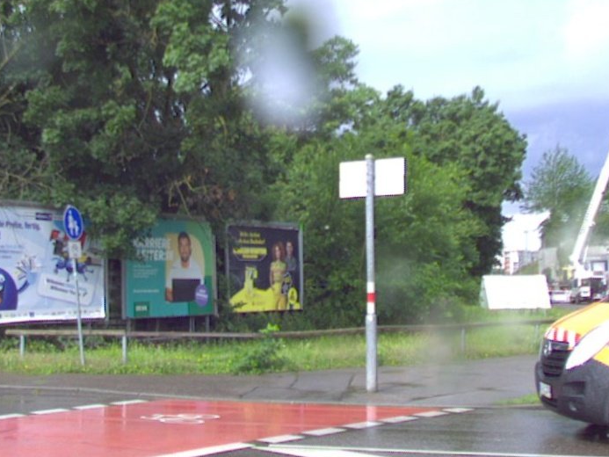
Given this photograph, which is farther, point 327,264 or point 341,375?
point 327,264

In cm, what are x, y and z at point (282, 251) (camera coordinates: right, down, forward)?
(-72, 70, 2719)

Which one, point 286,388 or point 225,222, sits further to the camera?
point 225,222

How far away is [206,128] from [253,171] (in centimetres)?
407

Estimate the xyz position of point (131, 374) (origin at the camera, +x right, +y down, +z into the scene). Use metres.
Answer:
(-3.05, 2.50, 15.07)

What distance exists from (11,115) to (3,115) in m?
1.23

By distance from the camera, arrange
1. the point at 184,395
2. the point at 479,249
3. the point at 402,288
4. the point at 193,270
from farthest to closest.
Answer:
the point at 479,249 > the point at 402,288 > the point at 193,270 > the point at 184,395

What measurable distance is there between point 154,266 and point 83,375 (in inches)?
294

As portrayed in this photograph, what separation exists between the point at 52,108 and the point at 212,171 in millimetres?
3877

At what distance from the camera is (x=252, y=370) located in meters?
15.5

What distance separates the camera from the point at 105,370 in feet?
49.5

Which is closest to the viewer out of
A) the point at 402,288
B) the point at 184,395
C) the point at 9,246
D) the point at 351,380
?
the point at 184,395

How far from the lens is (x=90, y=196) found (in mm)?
19484

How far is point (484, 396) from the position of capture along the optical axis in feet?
42.0

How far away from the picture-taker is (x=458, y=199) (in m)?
30.5

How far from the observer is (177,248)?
2311 centimetres

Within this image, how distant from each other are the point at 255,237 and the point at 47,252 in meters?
8.01

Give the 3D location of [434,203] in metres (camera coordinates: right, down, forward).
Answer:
(4.31, -0.80, 30.10)

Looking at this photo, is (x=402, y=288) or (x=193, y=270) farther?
(x=402, y=288)

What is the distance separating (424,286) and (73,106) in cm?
1150

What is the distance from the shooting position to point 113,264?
23008 mm

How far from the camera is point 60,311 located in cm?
1945

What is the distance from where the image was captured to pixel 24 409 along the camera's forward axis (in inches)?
617
